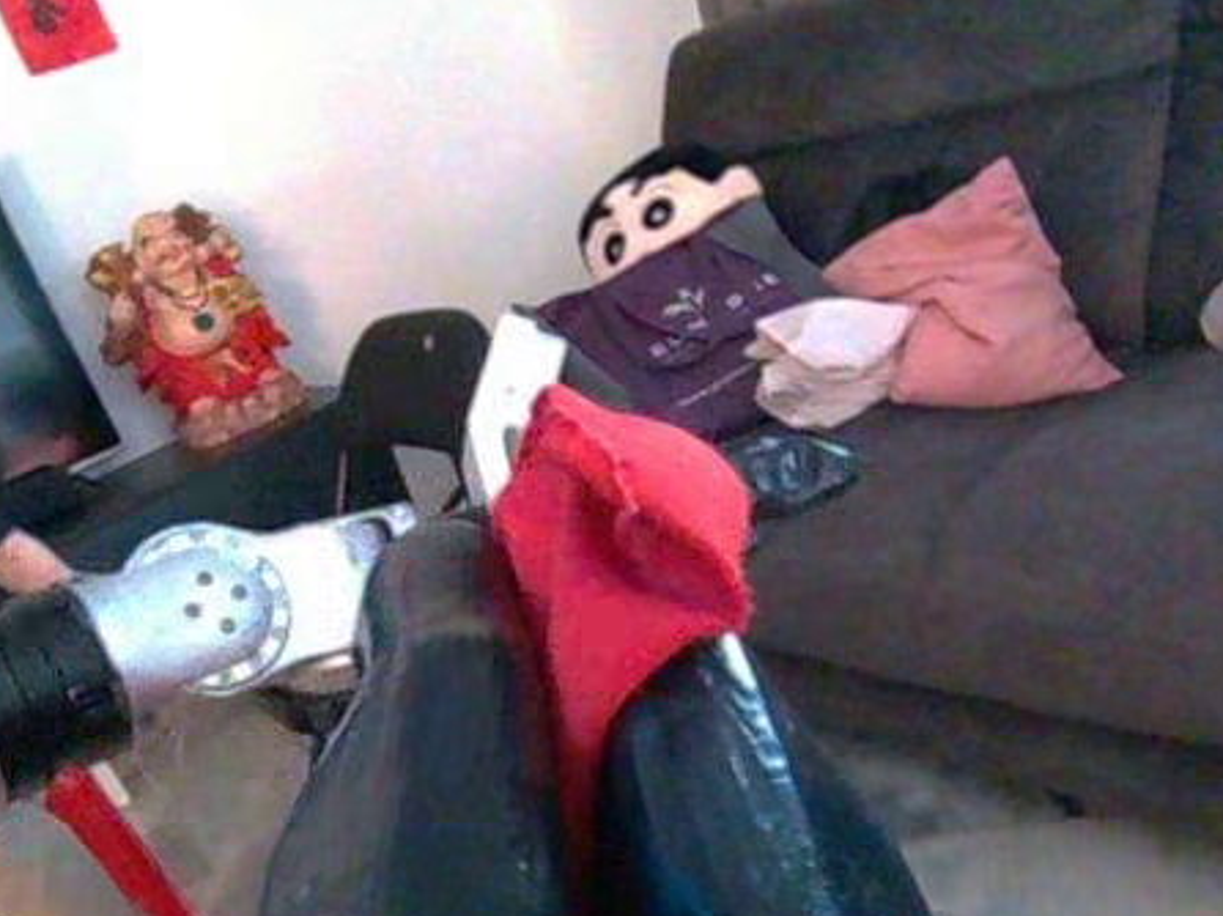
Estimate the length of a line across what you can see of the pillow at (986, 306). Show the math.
Actual size: about 20.5 cm
Opposite edges: (904, 349), (1058, 270)
Size in pixels = sqrt((1058 - 904)^2 + (349 - 270)^2) = 173 px
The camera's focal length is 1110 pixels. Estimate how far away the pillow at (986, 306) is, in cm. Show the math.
Depth = focal length * actual size / size in pixels = 1110 * 20.5 / 173 = 131.5 cm
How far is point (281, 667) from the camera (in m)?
0.33
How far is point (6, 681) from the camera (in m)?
0.29
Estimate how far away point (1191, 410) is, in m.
1.01
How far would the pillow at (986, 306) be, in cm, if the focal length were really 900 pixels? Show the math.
Depth = focal length * actual size / size in pixels = 900 * 20.5 / 173 = 106.6 cm
